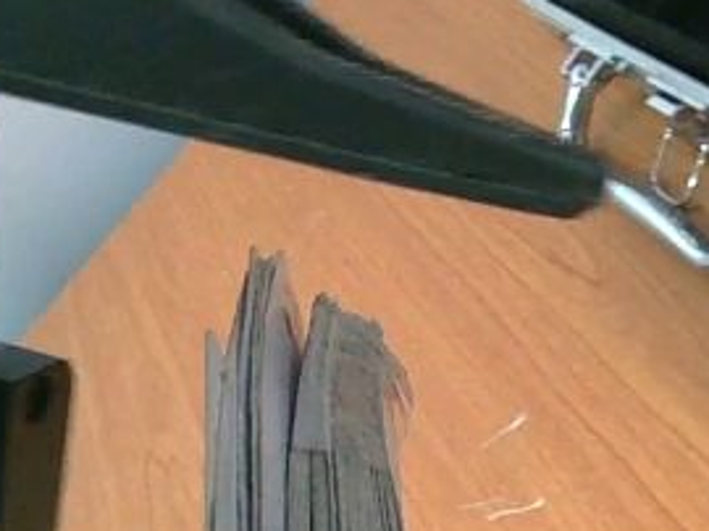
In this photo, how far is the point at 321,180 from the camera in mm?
504

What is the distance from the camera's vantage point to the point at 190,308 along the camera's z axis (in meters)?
0.53

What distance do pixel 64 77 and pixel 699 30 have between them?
1.048 ft

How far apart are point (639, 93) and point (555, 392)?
119 mm

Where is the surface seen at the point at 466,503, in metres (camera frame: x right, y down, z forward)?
(0.037, 0.080, 0.342)

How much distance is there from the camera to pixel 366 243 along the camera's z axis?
0.45m

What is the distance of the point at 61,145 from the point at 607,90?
1.303 ft

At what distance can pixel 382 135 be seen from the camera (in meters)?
0.09

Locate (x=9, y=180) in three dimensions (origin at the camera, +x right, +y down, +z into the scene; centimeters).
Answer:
(-22.4, -5.5, 66.6)

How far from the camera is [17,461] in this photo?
0.444 feet

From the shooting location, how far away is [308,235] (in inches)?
19.19

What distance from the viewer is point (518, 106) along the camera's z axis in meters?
0.43

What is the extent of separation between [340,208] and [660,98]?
0.607 feet

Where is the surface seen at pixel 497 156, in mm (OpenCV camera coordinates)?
(12, -9, 88)

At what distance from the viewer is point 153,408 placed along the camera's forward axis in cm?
50.6

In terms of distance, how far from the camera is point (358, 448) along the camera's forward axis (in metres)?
0.10

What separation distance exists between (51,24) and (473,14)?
0.42 metres

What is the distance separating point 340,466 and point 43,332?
577 mm
